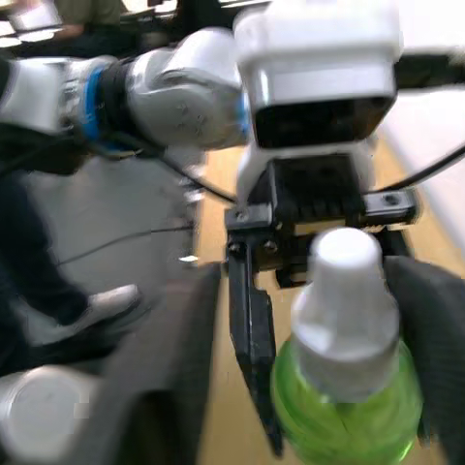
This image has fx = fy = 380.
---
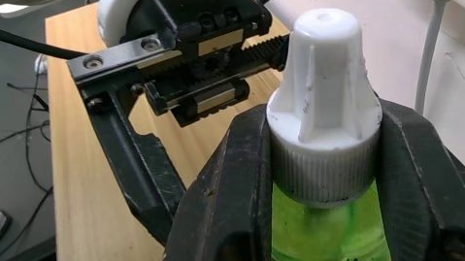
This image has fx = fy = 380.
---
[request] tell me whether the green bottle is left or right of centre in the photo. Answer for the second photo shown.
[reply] Right
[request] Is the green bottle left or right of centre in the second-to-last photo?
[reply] Right
